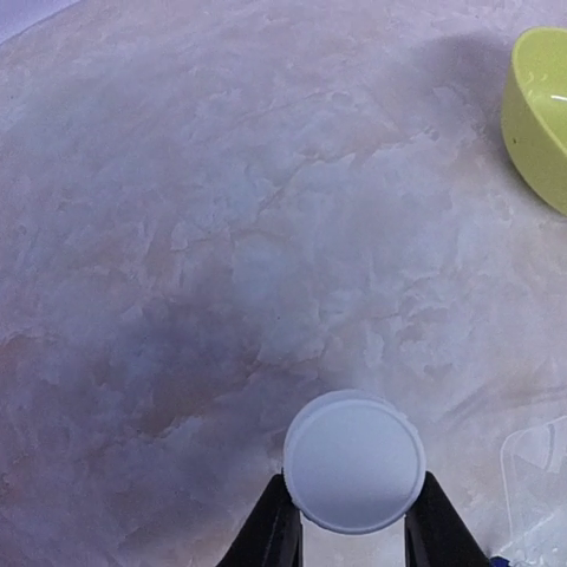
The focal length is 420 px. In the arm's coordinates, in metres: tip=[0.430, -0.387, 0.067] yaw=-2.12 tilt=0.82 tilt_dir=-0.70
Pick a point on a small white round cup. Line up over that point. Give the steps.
Small white round cup: pixel (353, 469)
Going straight down, the gripper lands at: (351, 490)
Error right in the image ≈ -0.002 m
Error up in the image ≈ 0.007 m
Image right, in the arm's axes = (cos(yaw), sin(yaw)) = (cos(-2.12), sin(-2.12)) = (-0.522, -0.853)
Image up, in the arm's axes = (-sin(yaw), cos(yaw)) = (0.853, -0.522)
Move = error right × image right + error up × image up = -0.002 × (-0.522, -0.853) + 0.007 × (0.853, -0.522) = (0.007, -0.002) m
Target = tip + move = (0.430, -0.387) + (0.007, -0.002) = (0.437, -0.389) m
Length of the move = √(0.007² + (-0.002)²) = 0.007 m
Lined up already (within 0.02 m)? 0.007 < 0.02, so yes
